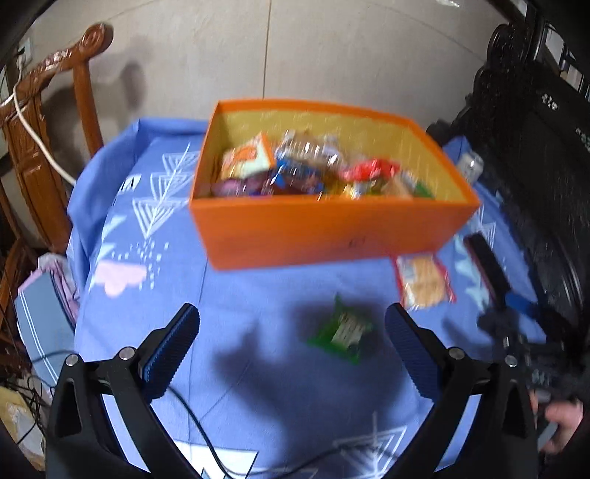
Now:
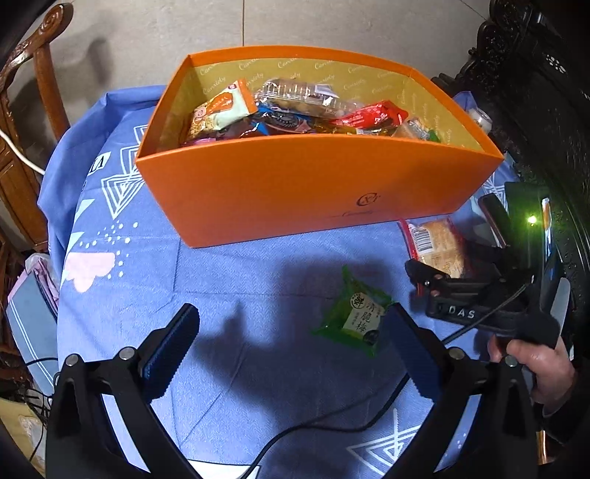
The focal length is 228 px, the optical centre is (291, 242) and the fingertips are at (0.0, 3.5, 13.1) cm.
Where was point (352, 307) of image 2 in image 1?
[340, 323]
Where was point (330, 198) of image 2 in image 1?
[331, 240]
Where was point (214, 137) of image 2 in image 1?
[240, 182]
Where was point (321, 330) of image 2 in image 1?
[315, 341]
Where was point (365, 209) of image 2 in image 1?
[359, 247]
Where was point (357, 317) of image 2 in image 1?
[344, 331]
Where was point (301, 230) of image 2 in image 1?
[307, 262]
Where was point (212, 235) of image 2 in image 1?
[235, 262]
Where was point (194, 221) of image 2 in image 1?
[222, 250]
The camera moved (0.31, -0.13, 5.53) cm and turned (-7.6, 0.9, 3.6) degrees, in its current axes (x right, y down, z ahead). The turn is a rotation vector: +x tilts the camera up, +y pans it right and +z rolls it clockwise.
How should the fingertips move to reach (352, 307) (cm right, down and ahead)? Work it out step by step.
Match in image 1: (340, 323)
Lens distortion: too large to triangulate
Depth by eye ≈ 15.9 cm
Right of the camera ≈ 4.5 cm
Down from the camera ≈ 4.8 cm
Offset = (right, down, depth) − fingertips = (4.5, 4.8, 15.9) − (0.0, 3.5, 13.1) = (4.5, 1.3, 2.8) cm
Between the fingers? no
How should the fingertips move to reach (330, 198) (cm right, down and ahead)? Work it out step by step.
Match in image 1: (331, 240)
Lens distortion: small
Without the rotation = (331, 240) rotated by (7.6, -0.9, -3.6) degrees = (327, 207)
Parallax in y = 207 − 198 = 9 px, too small to triangulate
Depth by eye ≈ 17.0 cm
Right of the camera = (x − centre x) × depth / focal length = (330 − 291) × 17.0 / 228 = 2.9 cm
Down from the camera = (y − centre y) × depth / focal length = (198 − 242) × 17.0 / 228 = -3.3 cm
Offset = (right, down, depth) − fingertips = (2.9, -3.3, 17.0) − (0.0, 3.5, 13.1) = (2.9, -6.8, 3.9) cm
Between the fingers? no
